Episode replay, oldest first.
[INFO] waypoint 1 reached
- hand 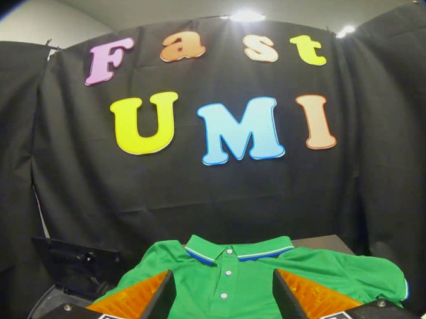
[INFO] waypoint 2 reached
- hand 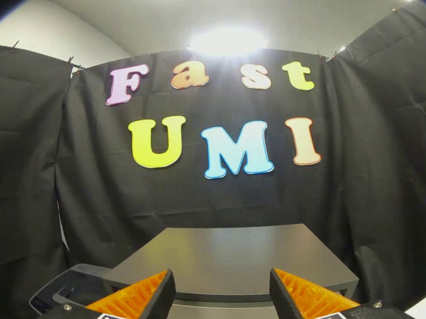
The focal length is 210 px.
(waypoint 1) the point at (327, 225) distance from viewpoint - 81 cm
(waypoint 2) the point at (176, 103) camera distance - 116 cm
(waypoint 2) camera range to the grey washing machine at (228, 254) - 31 cm
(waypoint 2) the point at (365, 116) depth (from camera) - 79 cm
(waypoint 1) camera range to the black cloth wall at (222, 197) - 88 cm
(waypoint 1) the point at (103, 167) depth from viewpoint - 87 cm
